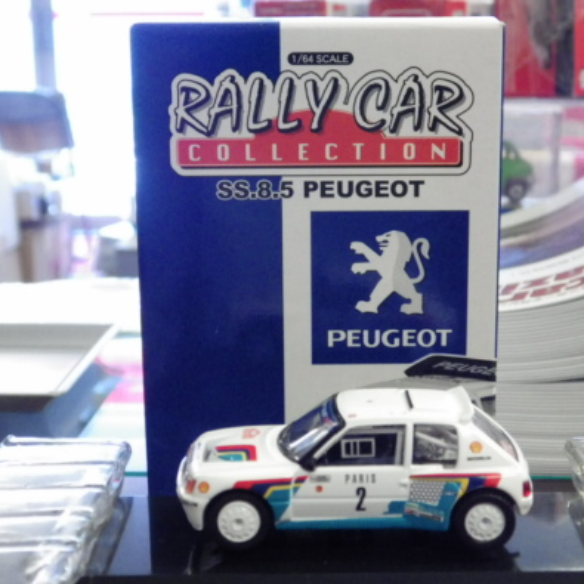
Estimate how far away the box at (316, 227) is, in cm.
27.4
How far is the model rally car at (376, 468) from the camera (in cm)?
23.1
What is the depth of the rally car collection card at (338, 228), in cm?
27.4
